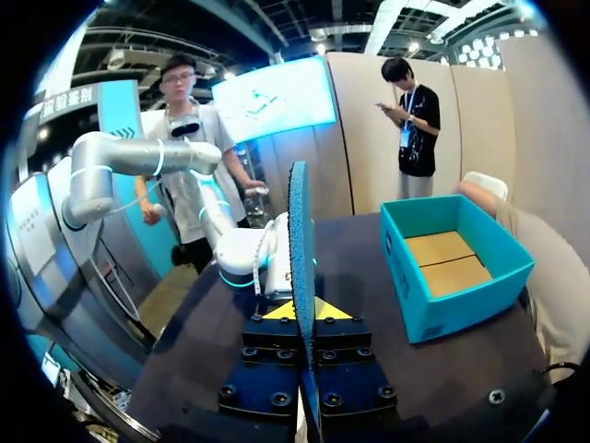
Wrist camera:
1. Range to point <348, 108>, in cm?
Roughly 148.0 cm from the viewpoint.
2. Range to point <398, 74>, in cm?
Roughly 91.2 cm from the viewpoint.
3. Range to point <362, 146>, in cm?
Roughly 166.1 cm from the viewpoint.
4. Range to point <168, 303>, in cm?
Roughly 155.0 cm from the viewpoint.
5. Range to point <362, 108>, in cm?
Roughly 149.7 cm from the viewpoint.
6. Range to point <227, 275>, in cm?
Roughly 37.2 cm from the viewpoint.
